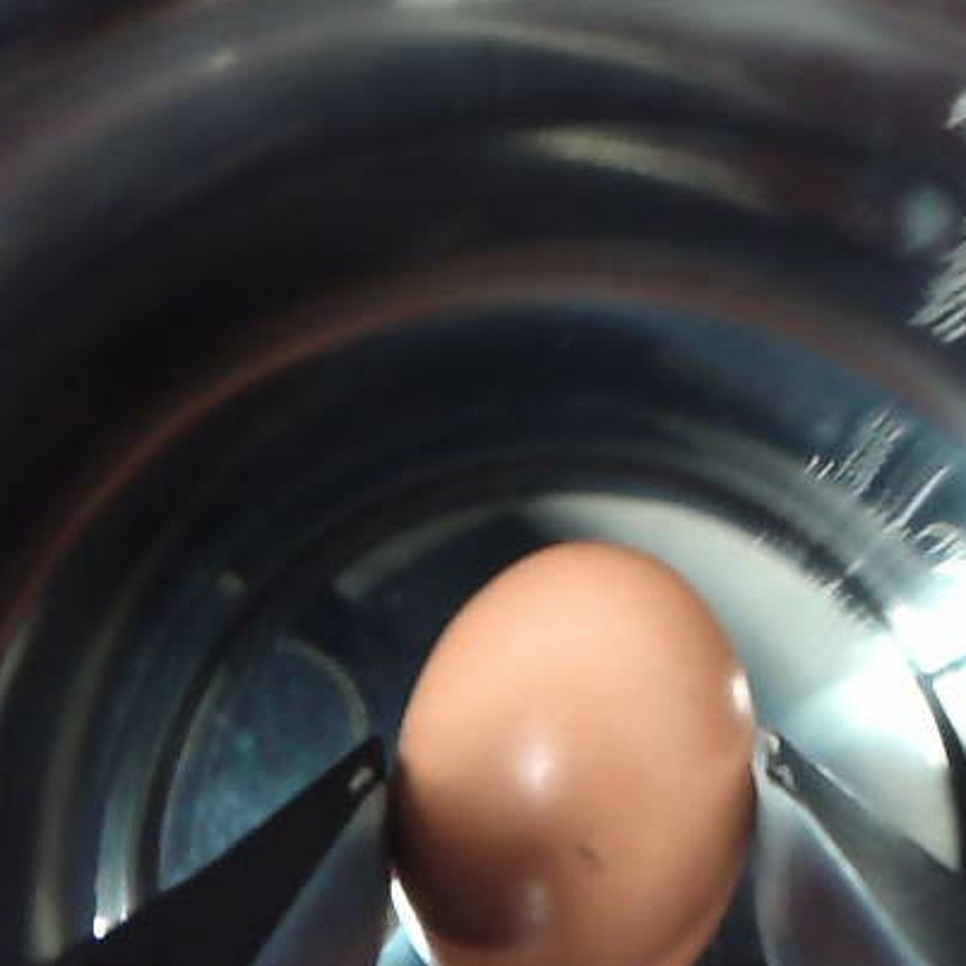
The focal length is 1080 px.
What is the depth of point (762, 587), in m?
0.198
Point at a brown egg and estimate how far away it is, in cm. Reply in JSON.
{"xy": [573, 782], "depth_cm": 10.8}
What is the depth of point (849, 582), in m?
0.194
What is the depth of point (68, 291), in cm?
15.1
